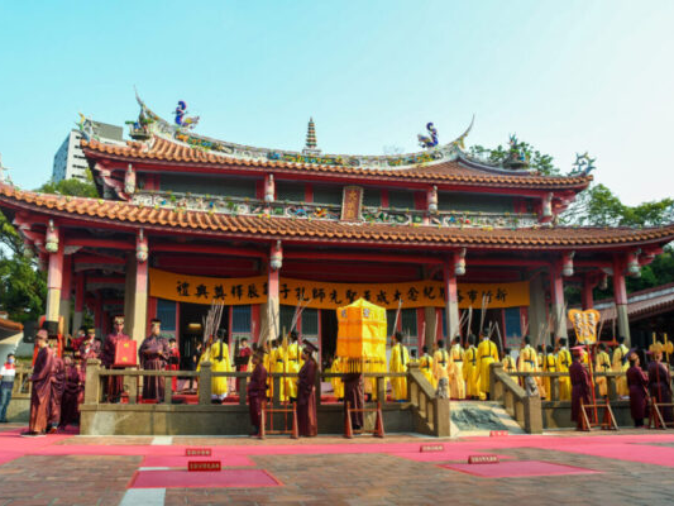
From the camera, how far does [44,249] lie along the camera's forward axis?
43.8ft

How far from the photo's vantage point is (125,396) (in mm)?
10606

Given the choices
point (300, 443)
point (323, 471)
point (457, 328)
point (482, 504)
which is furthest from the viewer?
point (457, 328)

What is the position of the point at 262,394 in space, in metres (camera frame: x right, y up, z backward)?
(-1.21, -2.28, -9.78)

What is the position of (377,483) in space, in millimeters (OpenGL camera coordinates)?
(355, -2028, -5323)

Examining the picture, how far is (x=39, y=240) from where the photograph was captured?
13187 mm

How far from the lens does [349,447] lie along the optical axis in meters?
8.56

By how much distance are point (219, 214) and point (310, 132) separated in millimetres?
5569

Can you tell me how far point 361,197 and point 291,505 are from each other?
13.0m

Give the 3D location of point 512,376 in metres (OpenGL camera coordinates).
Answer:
(3.50, -2.45, -12.07)

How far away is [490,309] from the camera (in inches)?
669

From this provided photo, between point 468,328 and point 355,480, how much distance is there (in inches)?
401

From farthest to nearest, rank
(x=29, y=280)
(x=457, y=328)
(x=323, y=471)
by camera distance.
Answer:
(x=29, y=280)
(x=457, y=328)
(x=323, y=471)

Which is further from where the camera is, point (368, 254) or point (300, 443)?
point (368, 254)

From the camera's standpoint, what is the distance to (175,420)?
9.87m

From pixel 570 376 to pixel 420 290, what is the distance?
532 centimetres

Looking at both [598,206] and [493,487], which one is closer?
[493,487]

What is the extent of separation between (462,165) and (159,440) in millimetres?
13763

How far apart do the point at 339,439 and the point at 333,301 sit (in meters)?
6.48

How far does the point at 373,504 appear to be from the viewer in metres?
4.45

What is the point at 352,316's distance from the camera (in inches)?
411

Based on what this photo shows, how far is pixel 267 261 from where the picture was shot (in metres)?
14.7

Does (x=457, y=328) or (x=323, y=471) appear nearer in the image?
(x=323, y=471)
